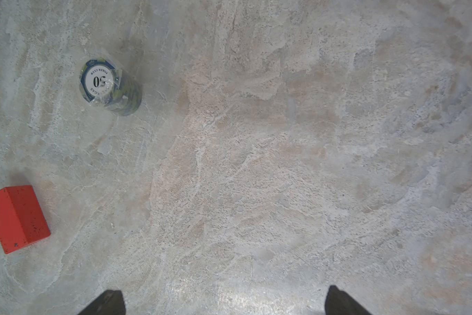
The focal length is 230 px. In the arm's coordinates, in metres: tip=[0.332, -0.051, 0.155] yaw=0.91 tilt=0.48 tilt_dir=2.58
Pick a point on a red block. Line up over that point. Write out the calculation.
Red block: pixel (12, 205)
Going straight down, the gripper lands at: (233, 219)
Error right in the picture ≈ -0.216 m
Error up in the picture ≈ 0.016 m
Picture right, in the arm's axes = (cos(yaw), sin(yaw)) = (cos(0.91), sin(0.91)) = (0.614, 0.790)
Picture up, in the arm's axes = (-sin(yaw), cos(yaw)) = (-0.790, 0.614)
Move = error right × picture right + error up × picture up = -0.216 × (0.614, 0.790) + 0.016 × (-0.790, 0.614) = (-0.145, -0.161) m
New position = tip + move = (0.332, -0.051) + (-0.145, -0.161) = (0.187, -0.212) m
Distance to move = √((-0.145)² + (-0.161)²) = 0.217 m
Lined up to begin with (within 0.02 m)? 0.217 ≥ 0.02, so no
